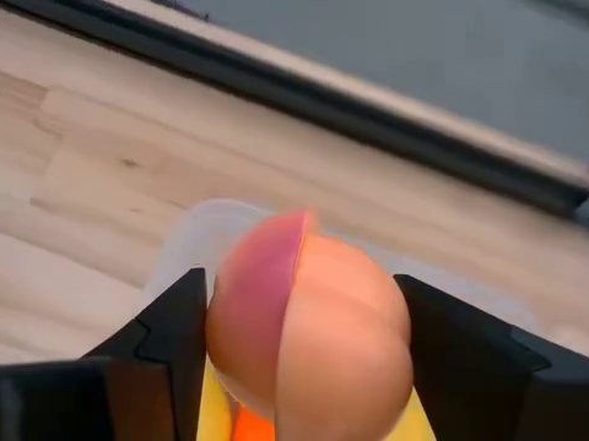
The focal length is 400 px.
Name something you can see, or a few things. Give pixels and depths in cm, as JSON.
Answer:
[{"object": "peach-coloured toy fruit", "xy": [308, 321], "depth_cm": 8.0}]

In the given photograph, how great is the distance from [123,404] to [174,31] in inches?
9.80

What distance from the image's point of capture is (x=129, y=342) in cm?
6.4

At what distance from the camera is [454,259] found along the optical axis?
0.25 m

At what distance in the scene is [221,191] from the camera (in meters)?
0.24

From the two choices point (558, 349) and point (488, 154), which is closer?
point (558, 349)

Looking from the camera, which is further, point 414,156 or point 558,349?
point 414,156

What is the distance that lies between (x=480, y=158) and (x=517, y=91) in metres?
0.14

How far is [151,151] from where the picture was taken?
0.788ft

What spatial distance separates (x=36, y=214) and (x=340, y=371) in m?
0.22

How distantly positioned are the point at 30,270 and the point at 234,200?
12.7 cm

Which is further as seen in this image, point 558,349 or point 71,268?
point 71,268

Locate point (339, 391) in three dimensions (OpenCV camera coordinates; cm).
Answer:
(0.9, 3.3, 7.8)

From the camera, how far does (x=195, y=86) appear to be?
0.25 metres

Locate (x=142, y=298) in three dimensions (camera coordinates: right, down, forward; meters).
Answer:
(-0.089, 0.045, 0.225)

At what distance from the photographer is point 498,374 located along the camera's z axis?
72mm

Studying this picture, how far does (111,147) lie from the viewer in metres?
0.24

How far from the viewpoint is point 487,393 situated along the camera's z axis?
0.07m
